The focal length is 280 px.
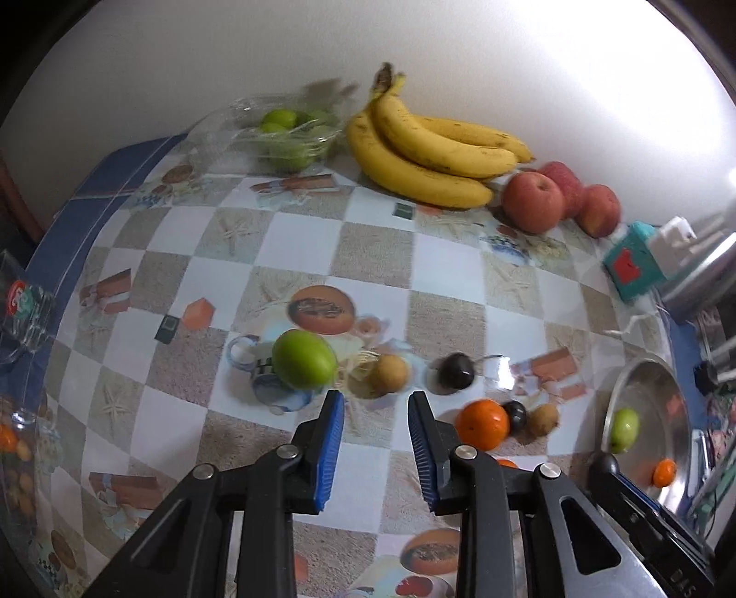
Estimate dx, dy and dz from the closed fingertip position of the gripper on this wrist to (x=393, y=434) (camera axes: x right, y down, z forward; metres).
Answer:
(0.014, 0.041, 0.053)

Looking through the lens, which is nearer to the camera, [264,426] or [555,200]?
[264,426]

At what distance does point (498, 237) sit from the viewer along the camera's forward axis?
0.880 ft

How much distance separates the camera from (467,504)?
61 millimetres

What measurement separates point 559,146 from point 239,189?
433 mm

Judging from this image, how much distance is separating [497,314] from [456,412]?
0.305 feet

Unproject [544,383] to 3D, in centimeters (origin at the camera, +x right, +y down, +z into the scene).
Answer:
(14.9, 5.1, 20.8)

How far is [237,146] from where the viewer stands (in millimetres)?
246

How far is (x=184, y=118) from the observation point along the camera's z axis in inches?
11.87

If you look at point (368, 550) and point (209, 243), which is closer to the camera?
point (368, 550)

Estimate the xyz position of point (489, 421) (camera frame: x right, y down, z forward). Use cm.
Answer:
(7.4, 6.2, 16.1)

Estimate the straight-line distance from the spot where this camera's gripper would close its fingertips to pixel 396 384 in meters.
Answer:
0.053

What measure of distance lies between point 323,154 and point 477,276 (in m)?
0.214

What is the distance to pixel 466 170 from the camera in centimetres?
24.2

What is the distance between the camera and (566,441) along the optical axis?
0.189 meters

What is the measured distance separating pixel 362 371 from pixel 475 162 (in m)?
0.228

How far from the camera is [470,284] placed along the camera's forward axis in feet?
0.777

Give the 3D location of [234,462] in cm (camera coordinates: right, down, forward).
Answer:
(-9.5, 9.6, 16.1)

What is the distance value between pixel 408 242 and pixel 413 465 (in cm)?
18.5

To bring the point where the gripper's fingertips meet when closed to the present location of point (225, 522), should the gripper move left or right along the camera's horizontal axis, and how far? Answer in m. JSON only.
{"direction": "left", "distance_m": 0.044}

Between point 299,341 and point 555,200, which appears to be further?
point 555,200

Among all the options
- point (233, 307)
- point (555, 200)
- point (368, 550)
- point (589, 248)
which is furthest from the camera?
point (589, 248)

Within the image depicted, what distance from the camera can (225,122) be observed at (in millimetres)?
274

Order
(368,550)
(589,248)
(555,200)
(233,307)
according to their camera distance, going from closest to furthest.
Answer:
(368,550), (233,307), (555,200), (589,248)

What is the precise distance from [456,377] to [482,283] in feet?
0.325

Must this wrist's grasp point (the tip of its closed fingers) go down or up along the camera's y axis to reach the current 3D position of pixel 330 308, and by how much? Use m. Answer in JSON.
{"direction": "up", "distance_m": 0.046}

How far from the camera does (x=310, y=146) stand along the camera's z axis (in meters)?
0.249
